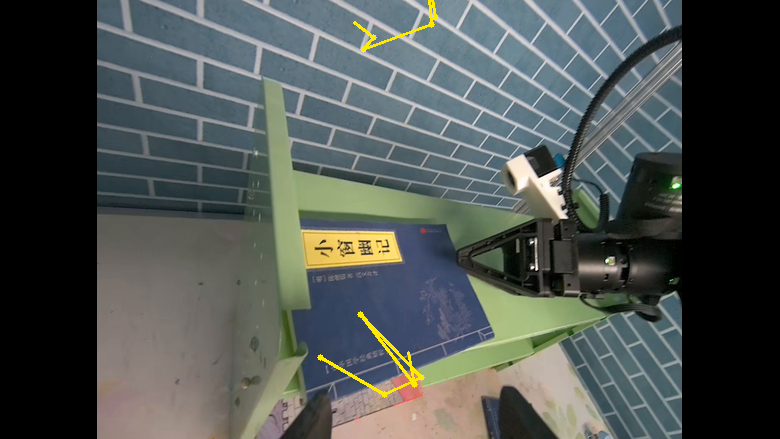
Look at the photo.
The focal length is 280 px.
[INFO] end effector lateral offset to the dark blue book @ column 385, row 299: Left 0.9 inches.
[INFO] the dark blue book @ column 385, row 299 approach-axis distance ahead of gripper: 5.0 inches.
